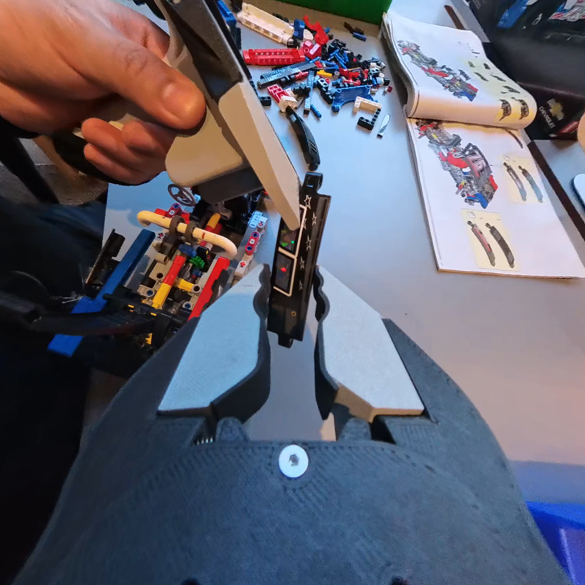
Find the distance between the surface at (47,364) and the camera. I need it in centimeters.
Close to 16.1 centimeters.

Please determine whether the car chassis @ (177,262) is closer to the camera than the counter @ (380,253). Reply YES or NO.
YES

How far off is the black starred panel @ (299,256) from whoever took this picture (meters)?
Around 0.130 meters.

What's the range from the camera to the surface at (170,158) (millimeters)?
Approximately 127 millimeters.

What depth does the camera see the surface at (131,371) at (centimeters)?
Looks like 17.3 centimeters.

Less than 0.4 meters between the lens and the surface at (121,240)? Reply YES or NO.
YES

